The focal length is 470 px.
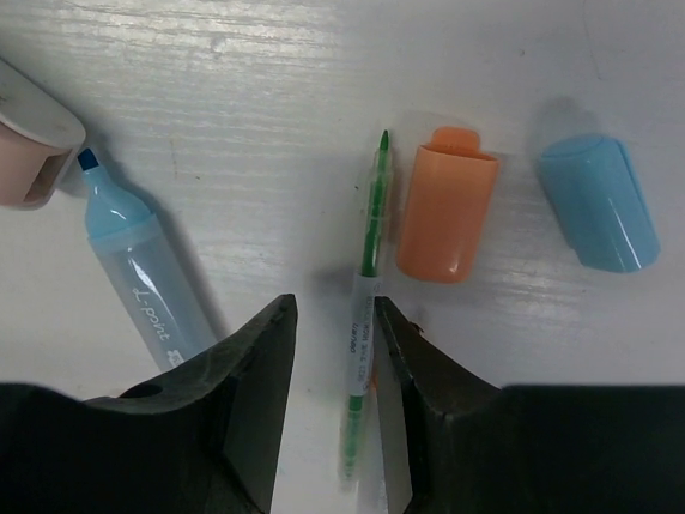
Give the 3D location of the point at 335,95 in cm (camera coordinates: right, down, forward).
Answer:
(-0.2, -4.8, 13.8)

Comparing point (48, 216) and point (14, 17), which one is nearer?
point (14, 17)

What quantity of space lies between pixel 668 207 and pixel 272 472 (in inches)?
5.55

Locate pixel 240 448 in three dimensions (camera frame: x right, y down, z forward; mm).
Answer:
(-18, 35, 85)

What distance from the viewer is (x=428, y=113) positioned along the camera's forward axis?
13.8 centimetres

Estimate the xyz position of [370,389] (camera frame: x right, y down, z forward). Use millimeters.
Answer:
(11, 50, 177)

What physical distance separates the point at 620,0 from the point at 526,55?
0.027 metres

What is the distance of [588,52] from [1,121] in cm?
15.9

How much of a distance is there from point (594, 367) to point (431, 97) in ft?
0.372

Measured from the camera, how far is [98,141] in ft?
0.487

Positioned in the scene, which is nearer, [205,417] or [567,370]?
[205,417]

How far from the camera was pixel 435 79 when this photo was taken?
0.440 ft

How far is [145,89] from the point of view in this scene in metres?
0.141

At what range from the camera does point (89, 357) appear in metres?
0.183

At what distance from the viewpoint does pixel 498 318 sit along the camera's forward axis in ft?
0.536

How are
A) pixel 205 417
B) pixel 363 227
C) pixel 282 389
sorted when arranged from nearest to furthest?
pixel 205 417, pixel 282 389, pixel 363 227

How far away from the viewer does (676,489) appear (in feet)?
0.097

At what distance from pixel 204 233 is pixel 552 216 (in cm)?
11.4

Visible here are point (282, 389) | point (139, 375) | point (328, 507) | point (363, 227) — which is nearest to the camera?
point (282, 389)

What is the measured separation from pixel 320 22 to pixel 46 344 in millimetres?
156

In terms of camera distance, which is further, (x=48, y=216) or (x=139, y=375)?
(x=139, y=375)

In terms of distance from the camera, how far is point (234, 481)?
82 millimetres

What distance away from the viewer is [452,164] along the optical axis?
0.128 meters
